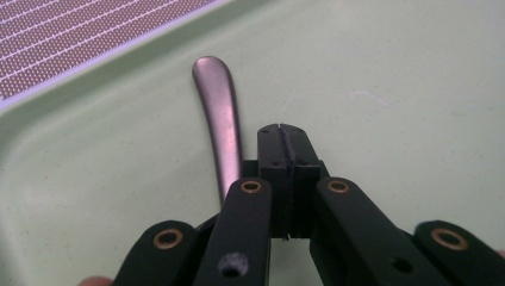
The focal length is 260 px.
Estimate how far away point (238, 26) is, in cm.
14.7
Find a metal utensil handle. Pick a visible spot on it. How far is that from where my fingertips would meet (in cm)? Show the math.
Where the fingertips would meet: pixel (275, 147), depth ≈ 11.2 cm
Metal utensil handle: pixel (219, 113), depth ≈ 12.4 cm
Forward = object depth − fingertip depth = 12.4 − 11.2 = 1.2 cm
Right of the fingertips ≈ -2.6 cm
Down from the fingertips ≈ -1.6 cm
Straight-line distance = √(forward² + right² + down²) = √(1.2² + (-2.6)² + (-1.6)²) = 3.3 cm
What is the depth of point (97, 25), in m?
0.15
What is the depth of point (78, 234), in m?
0.11
